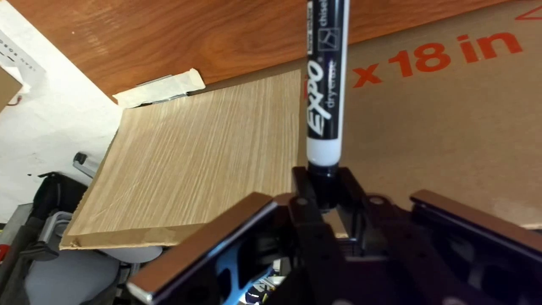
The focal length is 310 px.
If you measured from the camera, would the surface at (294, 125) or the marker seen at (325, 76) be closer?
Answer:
The marker seen at (325, 76).
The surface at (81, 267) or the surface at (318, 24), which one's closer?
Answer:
The surface at (318, 24).
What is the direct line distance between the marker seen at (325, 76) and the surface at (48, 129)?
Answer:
195.5 centimeters.
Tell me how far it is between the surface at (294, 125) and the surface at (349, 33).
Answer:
9.1 centimeters.
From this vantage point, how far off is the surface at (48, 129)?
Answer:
166.5 centimeters.
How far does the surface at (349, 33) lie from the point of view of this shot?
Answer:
26.2 centimeters.
